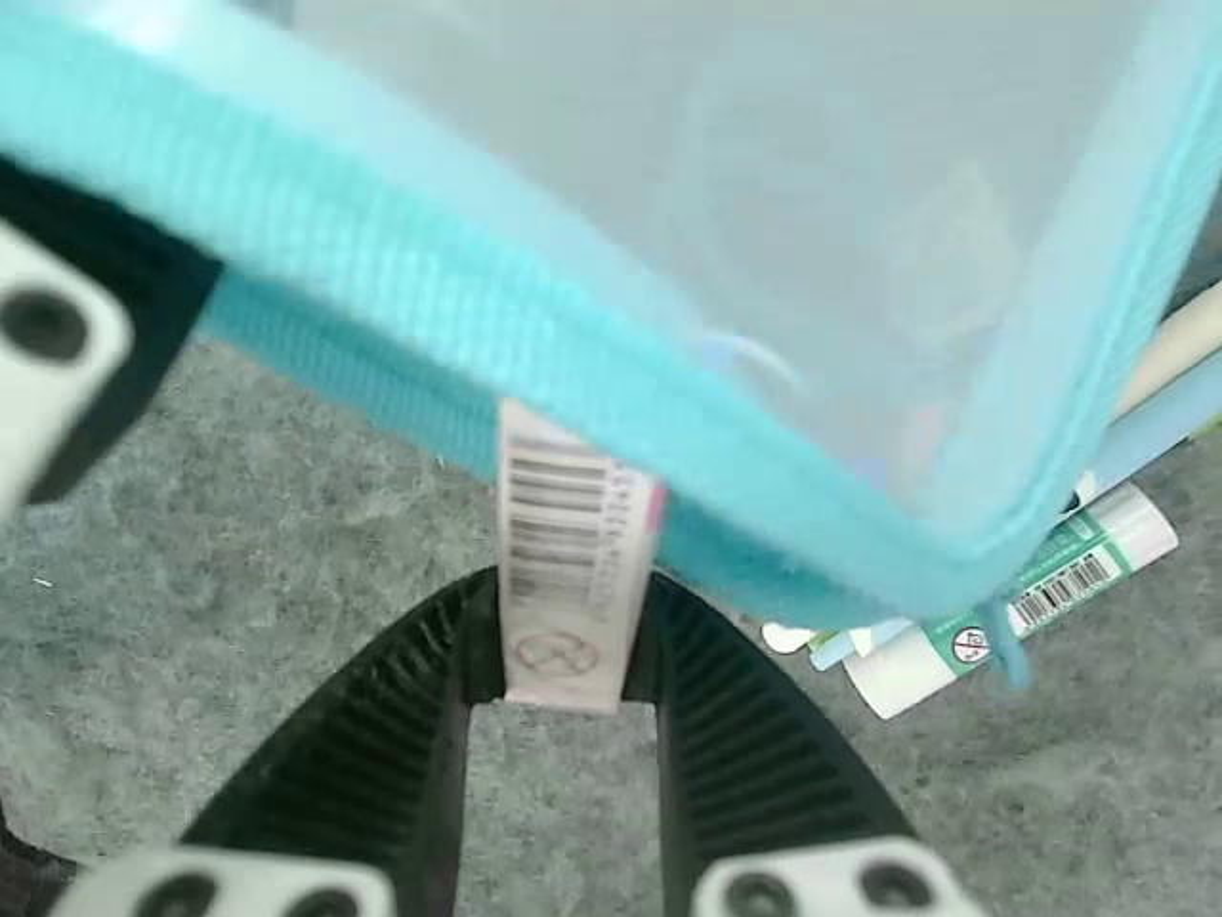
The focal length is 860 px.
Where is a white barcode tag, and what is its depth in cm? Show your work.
Pixel: (558, 526)
Edges: (499, 555), (651, 559)
Size in pixels = sqrt((651 - 499)^2 + (559 - 555)^2) = 152 px
True size: about 1.9 cm
Distance from the camera = focal length * true size / size in pixels = 860 * 1.9 / 152 = 10.8 cm
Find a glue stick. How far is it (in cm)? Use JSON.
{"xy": [1041, 595], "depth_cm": 20.6}
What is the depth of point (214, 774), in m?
0.246
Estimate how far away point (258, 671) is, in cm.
23.3
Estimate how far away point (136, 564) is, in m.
0.220
